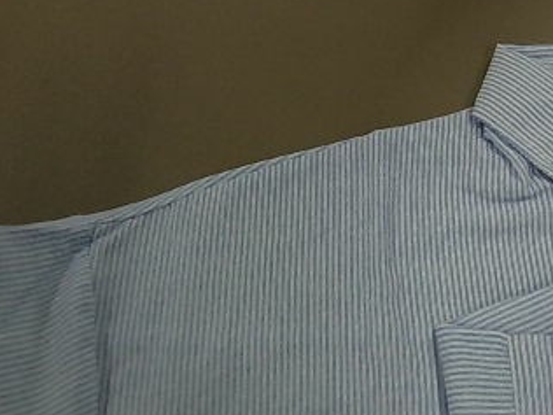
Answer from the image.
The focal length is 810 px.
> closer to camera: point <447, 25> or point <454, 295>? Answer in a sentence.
The nearer one is point <454, 295>.
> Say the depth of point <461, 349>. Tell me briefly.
Looks like 30.9 centimetres.
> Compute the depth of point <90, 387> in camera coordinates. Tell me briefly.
Approximately 32.3 centimetres.
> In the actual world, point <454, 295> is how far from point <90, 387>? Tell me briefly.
About 14.6 centimetres.
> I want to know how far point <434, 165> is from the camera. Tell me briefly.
Depth: 35.2 centimetres.
